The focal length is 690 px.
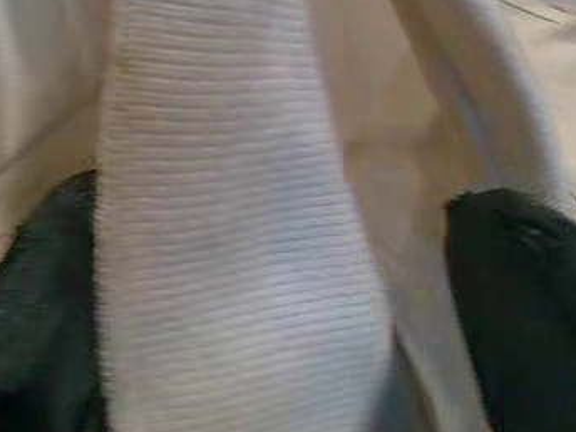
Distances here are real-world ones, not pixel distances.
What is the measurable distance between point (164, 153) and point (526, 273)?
0.043 m

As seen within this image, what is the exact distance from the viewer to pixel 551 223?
0.272 ft

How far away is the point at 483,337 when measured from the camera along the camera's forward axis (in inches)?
3.44

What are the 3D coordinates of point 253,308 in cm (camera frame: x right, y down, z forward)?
(-0.4, 1.1, 8.4)

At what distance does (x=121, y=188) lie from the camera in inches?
2.87

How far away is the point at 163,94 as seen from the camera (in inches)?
2.80

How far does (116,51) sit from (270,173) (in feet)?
0.078

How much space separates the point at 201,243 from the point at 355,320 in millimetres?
26

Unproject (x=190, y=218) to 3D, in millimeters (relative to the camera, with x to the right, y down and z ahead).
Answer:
(-11, 0, 75)

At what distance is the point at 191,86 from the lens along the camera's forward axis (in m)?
0.072

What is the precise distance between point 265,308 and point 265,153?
19mm

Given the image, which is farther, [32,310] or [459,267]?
[459,267]

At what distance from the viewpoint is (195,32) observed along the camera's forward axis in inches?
2.78

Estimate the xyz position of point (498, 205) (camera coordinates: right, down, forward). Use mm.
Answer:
(26, -1, 87)

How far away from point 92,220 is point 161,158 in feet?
0.034

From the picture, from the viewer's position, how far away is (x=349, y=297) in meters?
0.092

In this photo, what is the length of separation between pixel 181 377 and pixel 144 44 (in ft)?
0.120

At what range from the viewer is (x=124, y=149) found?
7.2 cm

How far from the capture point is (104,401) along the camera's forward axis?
0.245ft
